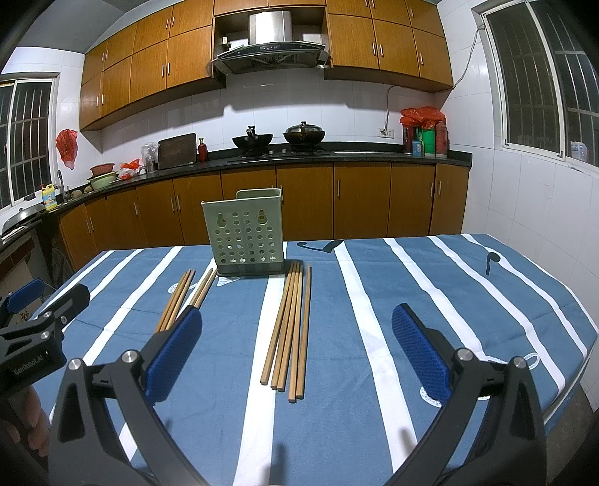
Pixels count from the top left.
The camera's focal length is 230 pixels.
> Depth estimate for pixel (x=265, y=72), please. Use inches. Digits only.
63.3
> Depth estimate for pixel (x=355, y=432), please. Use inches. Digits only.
5.9
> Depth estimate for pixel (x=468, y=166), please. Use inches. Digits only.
55.1
